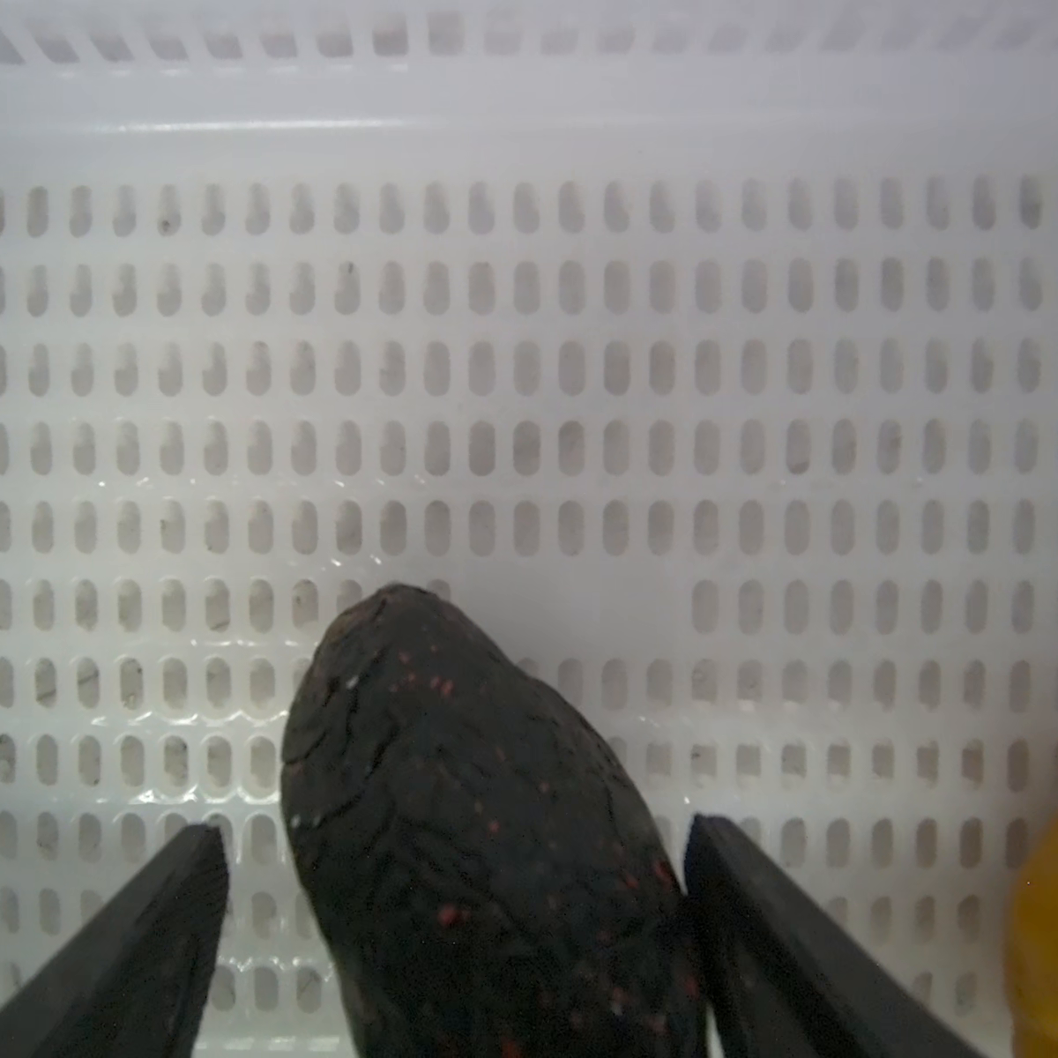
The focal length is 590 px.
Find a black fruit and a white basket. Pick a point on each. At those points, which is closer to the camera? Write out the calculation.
Black fruit: at (473, 835), depth ≈ 7.7 cm
White basket: at (761, 336), depth ≈ 12.9 cm
Comparison: 7.7 < 12.9
Closer: black fruit
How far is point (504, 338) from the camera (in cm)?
12.9
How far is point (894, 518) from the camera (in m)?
0.129
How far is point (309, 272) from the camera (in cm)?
12.9
